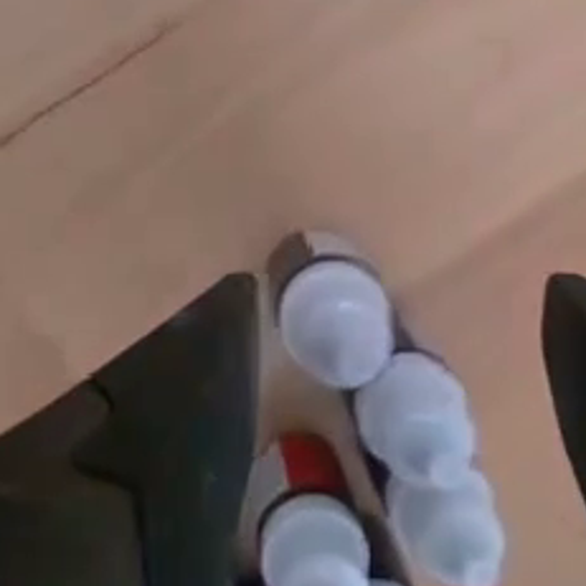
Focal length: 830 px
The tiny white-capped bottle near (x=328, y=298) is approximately 1.8 centimetres in width.
